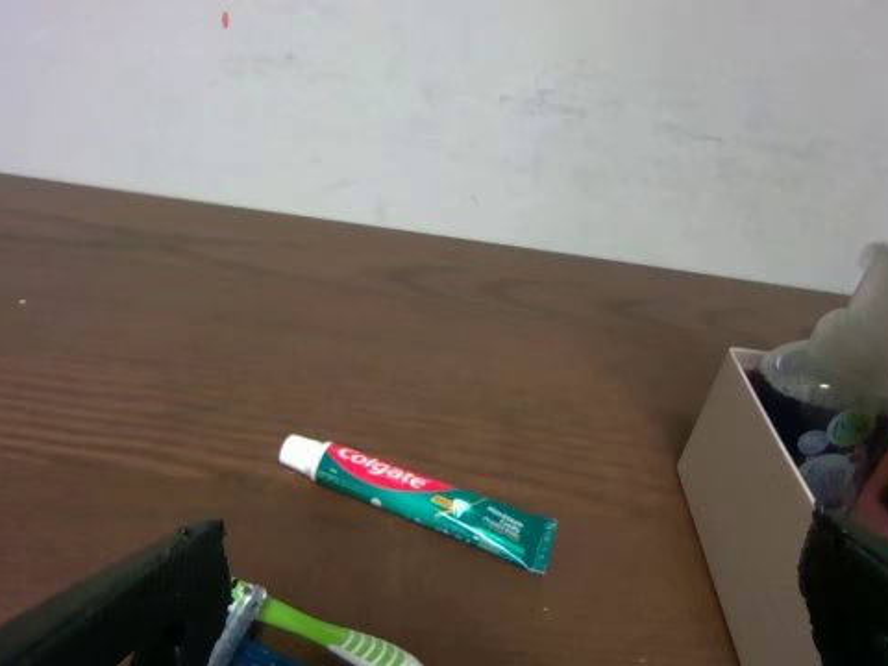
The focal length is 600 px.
Along the approach axis only, how far from the fingertips to the tube located at (509,533)?
15.2 centimetres.
Tell me whether the green toothbrush is left or right of the end effector.
Left.
fingertips—the bottle located at (835,389) distance?
24.7 centimetres.
How much more must the gripper move forward for its fingers to be level with the green toothbrush?
9.5 centimetres.
